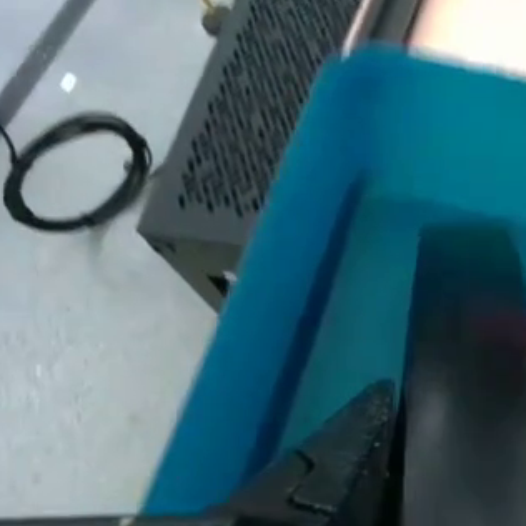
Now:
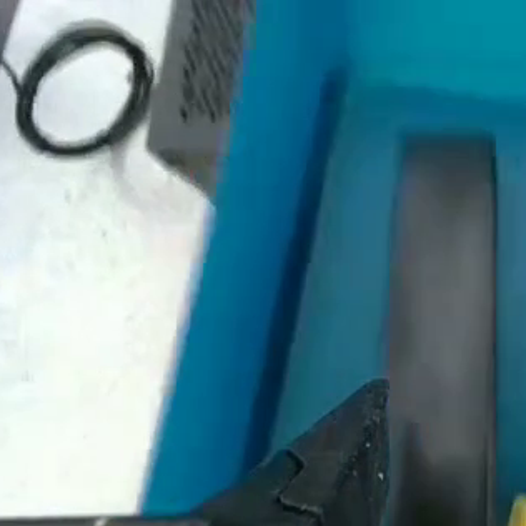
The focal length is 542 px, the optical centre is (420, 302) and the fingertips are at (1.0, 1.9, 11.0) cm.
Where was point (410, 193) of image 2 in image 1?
[436, 268]
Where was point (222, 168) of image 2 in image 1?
[253, 240]
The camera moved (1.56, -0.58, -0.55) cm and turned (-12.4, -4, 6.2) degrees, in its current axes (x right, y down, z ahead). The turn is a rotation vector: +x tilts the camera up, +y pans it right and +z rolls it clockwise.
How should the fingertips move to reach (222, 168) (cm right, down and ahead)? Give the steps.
Match in image 1: (253, 240)
Lens distortion: small
With the camera's turn undone = (253, 240) rotated by (12.4, 4, -6.2) degrees = (275, 136)
Parallax in x = 275 - 222 = 53 px
Pixels from centre = 275 - 420 = -145 px
Depth = (focal length * move right - pixels from centre * move ahead) / parallax = (542 * 1.56 - (-145) * (-0.55)) / 53 = (845.52 - 79.75) / 53 = 765.77 / 53 = 14.4 cm
Right of the camera = (x - centre x) * depth / focal length = (222 - 420) * 14.4 / 542 = -5.3 cm
Down from the camera = (y - centre y) * depth / focal length = (168 - 302) * 14.4 / 542 = -3.6 cm
Offset = (right, down, depth) - fingertips = (-5.3, -3.6, 14.4) - (1.0, 1.9, 11.0) = (-6.3, -5.5, 3.4) cm
Between the fingers? no
